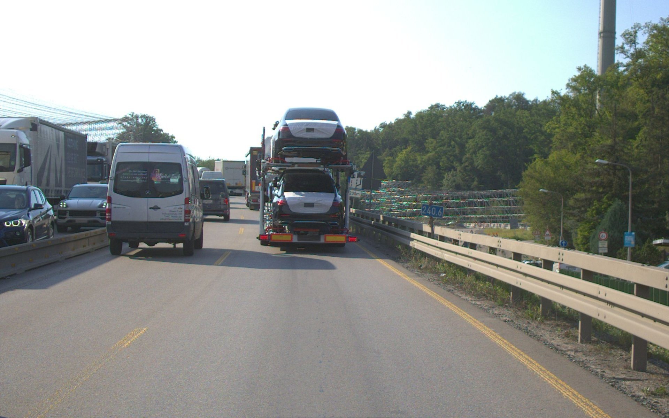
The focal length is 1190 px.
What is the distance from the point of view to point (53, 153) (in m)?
43.9

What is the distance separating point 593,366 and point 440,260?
15.3 meters

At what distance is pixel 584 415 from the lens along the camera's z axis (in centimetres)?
817

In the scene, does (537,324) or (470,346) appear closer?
(470,346)

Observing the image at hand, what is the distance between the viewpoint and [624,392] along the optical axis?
29.6ft

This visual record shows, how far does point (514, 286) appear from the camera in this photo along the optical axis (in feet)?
56.3

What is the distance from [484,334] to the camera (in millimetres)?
12751

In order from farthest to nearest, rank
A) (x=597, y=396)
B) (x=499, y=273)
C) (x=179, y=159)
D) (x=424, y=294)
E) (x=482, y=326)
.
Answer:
(x=179, y=159) → (x=424, y=294) → (x=499, y=273) → (x=482, y=326) → (x=597, y=396)

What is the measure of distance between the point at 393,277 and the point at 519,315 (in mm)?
6750

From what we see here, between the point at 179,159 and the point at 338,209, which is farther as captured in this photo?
the point at 338,209

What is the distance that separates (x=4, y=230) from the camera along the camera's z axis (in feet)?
84.8

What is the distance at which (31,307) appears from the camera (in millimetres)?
15250

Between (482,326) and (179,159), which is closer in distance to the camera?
(482,326)

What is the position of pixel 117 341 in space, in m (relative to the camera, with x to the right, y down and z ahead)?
(-2.15, 1.36, 11.94)

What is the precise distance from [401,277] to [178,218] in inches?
275

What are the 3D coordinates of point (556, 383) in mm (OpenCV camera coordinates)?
(1797, 1417, 9540)

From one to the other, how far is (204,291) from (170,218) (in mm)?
8921

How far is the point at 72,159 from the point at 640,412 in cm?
4235

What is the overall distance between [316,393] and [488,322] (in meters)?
5.33

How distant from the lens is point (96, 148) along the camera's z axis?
56.1 m

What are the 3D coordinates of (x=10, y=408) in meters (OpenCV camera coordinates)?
(-2.25, 1.41, 8.36)

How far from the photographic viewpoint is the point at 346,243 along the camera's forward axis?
30.3 metres

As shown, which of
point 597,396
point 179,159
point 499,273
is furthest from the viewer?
point 179,159
